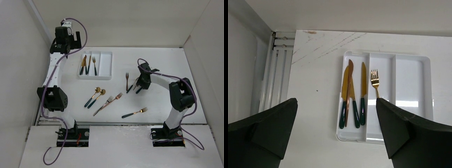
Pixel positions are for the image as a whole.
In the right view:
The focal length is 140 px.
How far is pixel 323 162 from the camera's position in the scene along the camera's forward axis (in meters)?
0.399

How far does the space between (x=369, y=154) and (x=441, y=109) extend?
260mm

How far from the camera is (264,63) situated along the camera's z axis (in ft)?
1.670

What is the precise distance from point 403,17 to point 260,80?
1.688 feet

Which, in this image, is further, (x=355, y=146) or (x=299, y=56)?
(x=299, y=56)

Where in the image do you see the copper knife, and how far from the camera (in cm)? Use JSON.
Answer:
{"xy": [348, 99], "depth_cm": 42.2}

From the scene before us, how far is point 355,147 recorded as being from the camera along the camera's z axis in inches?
15.93

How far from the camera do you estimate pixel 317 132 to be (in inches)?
16.36

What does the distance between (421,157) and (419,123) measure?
0.059ft

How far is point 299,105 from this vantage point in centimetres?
43.2

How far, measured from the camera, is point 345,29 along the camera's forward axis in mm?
467

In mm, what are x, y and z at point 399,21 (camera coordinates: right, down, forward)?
(174, -193, 407)

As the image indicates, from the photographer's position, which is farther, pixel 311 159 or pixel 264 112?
pixel 311 159

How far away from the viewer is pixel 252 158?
0.076 m

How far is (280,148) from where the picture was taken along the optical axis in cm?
10.8

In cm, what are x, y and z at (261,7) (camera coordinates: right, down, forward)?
(-22.3, -22.0, 37.7)

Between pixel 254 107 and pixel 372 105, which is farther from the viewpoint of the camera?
pixel 254 107

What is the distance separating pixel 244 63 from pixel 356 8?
396 mm
